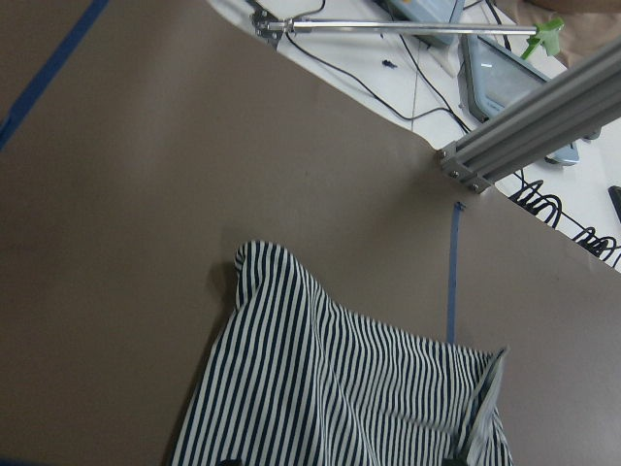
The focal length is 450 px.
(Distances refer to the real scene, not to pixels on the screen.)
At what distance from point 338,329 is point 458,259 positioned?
7.40 inches

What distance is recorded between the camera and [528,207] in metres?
0.70

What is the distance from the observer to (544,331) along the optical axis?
515 mm

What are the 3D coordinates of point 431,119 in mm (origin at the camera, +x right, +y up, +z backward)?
(197, 190, -739)

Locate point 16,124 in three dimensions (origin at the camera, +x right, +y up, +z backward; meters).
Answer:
(-0.192, 0.072, -0.293)

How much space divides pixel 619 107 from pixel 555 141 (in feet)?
0.21

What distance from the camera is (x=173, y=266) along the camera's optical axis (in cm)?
31.5

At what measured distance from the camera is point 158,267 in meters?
0.31

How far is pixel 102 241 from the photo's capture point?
0.29 metres

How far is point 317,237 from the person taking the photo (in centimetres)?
39.2

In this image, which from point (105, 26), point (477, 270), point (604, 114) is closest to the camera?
point (105, 26)

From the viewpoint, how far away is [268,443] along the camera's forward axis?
0.979ft

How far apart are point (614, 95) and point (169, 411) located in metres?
0.43

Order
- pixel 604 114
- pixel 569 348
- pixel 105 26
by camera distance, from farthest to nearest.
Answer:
1. pixel 569 348
2. pixel 604 114
3. pixel 105 26

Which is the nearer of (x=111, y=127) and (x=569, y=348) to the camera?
(x=111, y=127)

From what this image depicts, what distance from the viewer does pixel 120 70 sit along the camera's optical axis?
348 millimetres

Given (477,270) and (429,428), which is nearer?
(429,428)

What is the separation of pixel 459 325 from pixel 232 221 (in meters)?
0.25

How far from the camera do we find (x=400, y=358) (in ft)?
1.26

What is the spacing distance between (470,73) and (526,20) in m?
0.58

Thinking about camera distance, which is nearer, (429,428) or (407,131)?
(429,428)

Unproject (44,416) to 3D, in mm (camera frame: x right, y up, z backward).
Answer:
(-146, -99, -246)

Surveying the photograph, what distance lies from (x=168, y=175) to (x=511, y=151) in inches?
13.56
